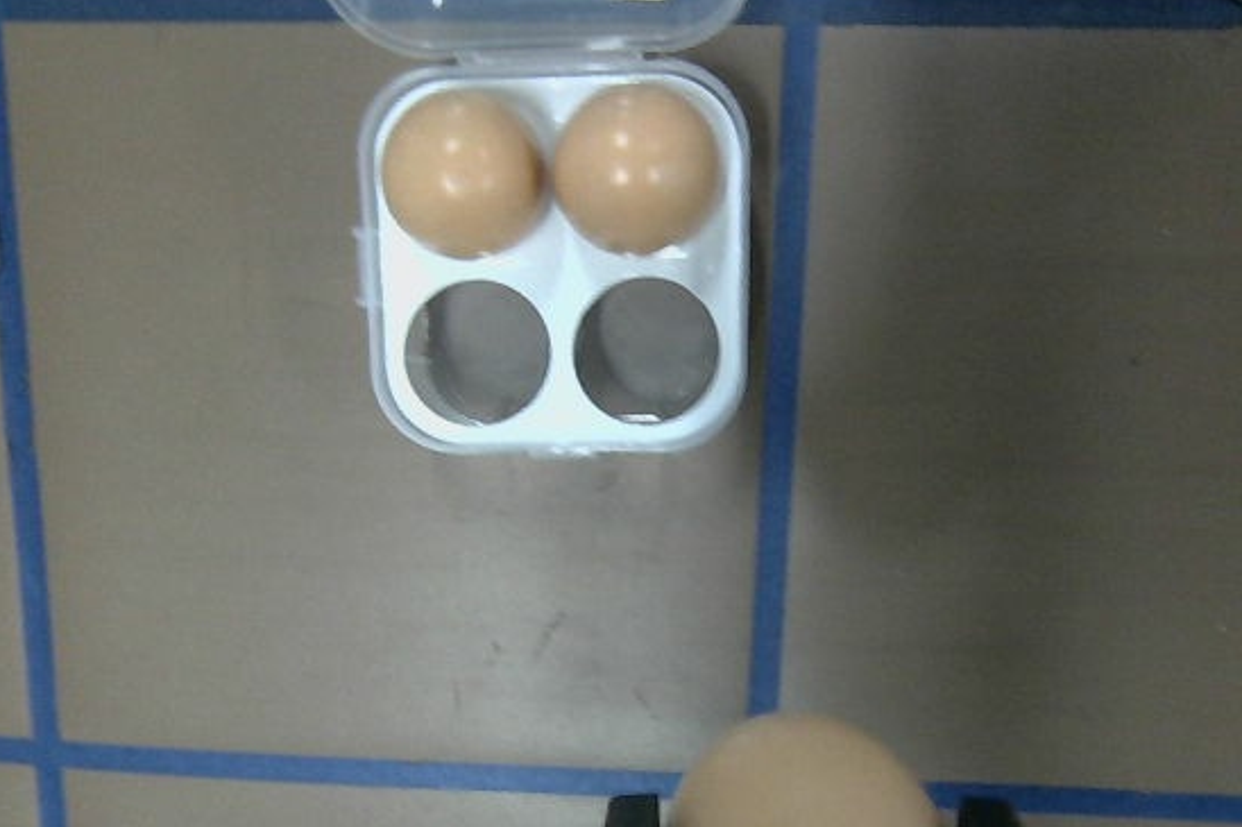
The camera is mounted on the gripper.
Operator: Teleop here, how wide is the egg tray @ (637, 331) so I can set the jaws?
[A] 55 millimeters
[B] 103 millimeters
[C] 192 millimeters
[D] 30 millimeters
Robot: [B]
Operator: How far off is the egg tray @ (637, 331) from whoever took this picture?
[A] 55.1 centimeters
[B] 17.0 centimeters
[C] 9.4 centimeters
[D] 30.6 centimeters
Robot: [D]
